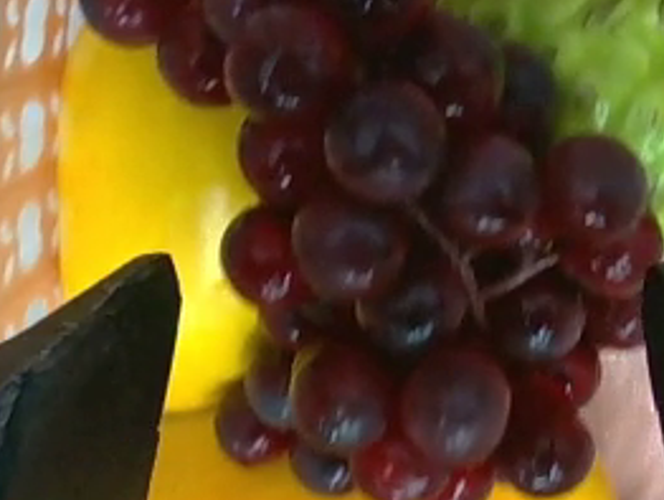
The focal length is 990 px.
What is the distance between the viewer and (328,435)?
18.2 cm

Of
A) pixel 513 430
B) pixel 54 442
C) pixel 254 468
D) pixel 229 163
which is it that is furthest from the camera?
pixel 254 468

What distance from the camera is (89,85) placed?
0.209 m

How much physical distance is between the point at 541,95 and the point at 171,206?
3.14 inches

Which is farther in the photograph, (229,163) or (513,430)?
(229,163)

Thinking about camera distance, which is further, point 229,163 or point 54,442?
point 229,163

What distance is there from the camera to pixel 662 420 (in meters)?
0.140

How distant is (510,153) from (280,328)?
5.8cm

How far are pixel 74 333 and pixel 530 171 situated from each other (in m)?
0.087

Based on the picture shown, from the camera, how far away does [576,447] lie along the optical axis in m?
0.183

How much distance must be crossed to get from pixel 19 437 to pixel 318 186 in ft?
0.280

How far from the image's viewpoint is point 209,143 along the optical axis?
0.205m

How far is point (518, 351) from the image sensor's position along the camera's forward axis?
0.181 metres

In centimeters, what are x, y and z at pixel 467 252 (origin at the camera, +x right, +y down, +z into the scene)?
(2.4, 0.0, 17.3)

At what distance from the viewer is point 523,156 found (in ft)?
0.557

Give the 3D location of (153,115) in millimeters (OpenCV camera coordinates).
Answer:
(-37, -28, 207)

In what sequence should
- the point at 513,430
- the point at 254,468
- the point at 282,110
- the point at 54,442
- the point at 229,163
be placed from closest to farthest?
the point at 54,442 → the point at 282,110 → the point at 513,430 → the point at 229,163 → the point at 254,468

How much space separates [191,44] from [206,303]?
0.175ft

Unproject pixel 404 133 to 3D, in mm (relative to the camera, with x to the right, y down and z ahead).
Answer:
(11, -18, 155)

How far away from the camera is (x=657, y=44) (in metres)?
0.182

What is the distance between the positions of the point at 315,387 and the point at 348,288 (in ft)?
0.081

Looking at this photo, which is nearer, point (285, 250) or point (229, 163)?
point (285, 250)

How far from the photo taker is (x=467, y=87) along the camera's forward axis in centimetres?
16.8
